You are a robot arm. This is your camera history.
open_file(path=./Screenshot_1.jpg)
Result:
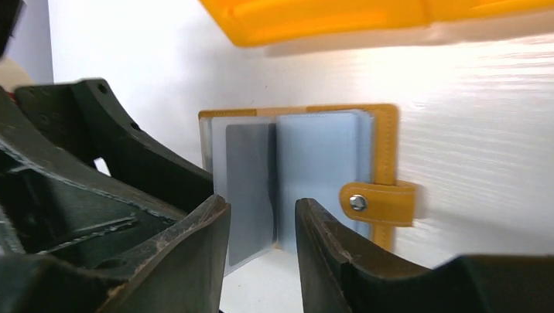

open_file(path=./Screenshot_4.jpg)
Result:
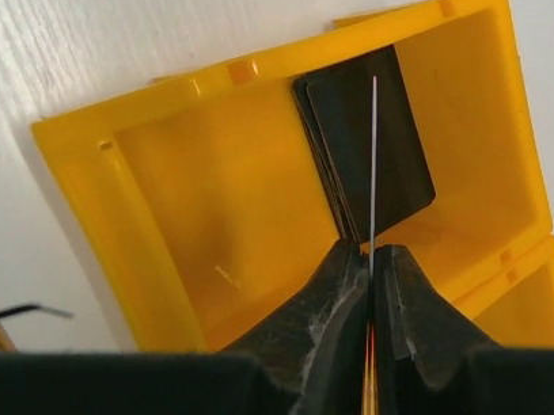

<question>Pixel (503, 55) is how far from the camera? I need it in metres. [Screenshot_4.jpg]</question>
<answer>Somewhere near 0.224 m.</answer>
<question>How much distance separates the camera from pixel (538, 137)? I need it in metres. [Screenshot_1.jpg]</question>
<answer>Looks like 0.148 m.</answer>
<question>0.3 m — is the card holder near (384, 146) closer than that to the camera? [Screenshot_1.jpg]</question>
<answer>Yep.</answer>
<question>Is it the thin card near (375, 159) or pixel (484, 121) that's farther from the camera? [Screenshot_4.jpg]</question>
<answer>My answer is the thin card near (375, 159).</answer>
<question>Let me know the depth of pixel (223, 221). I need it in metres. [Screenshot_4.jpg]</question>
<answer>Roughly 0.267 m.</answer>
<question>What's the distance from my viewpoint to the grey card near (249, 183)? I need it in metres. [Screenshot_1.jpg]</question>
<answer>Somewhere near 0.213 m.</answer>
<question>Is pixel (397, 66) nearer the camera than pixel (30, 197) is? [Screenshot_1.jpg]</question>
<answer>Nope.</answer>
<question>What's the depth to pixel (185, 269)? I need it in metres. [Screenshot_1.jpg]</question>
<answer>Roughly 0.085 m from the viewpoint.</answer>
